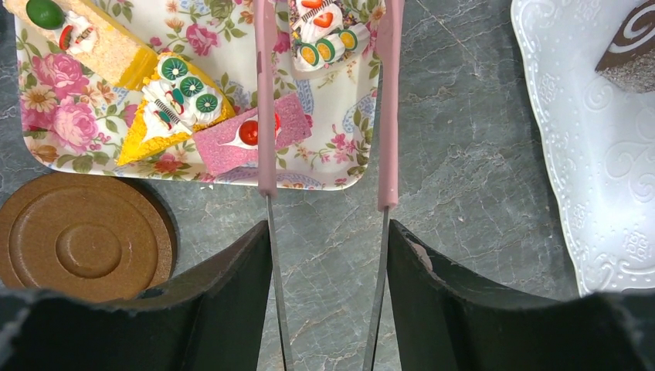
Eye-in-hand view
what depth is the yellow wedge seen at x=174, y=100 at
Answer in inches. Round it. 7 inches
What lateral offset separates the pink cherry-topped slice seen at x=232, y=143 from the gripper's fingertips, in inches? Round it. Left: 2 inches
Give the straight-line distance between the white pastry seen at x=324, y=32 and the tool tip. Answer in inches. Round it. 4 inches
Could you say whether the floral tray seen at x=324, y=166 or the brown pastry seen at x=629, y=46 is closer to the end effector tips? The floral tray
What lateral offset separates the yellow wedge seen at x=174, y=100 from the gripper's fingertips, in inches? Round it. Left: 3 inches
